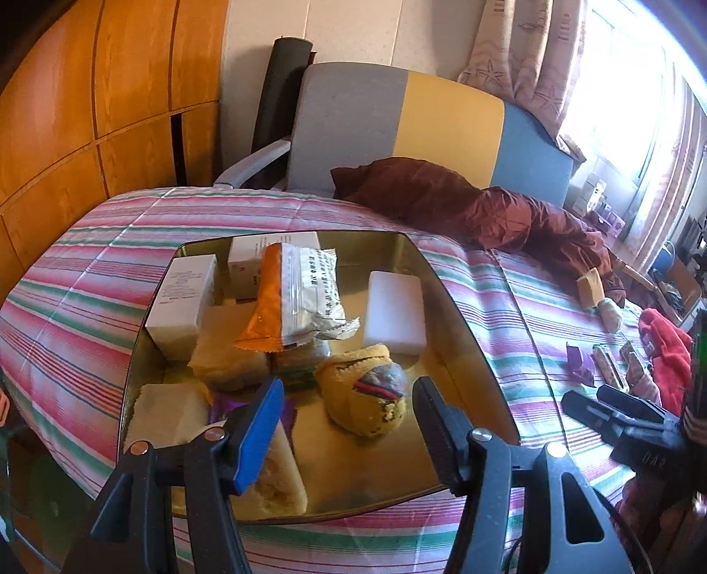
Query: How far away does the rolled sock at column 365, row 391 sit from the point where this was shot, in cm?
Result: 16.7 cm
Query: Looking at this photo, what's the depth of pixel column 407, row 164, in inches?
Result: 18.3 in
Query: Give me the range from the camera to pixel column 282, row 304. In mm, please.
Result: 180 mm
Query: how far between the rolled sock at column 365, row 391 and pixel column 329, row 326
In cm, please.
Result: 5.3 cm
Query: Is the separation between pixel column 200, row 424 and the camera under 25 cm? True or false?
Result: true
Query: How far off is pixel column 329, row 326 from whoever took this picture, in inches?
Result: 7.6 in
